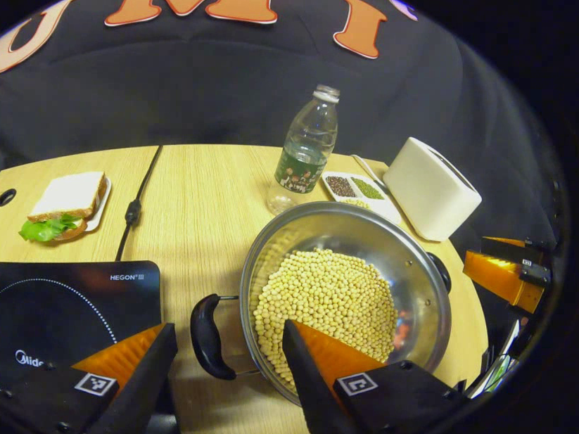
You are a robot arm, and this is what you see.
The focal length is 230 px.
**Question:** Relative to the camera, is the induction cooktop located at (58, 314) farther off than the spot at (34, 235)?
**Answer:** No.

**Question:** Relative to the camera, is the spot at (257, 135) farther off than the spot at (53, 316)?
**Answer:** Yes.

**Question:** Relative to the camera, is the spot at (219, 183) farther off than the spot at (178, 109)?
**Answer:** No.

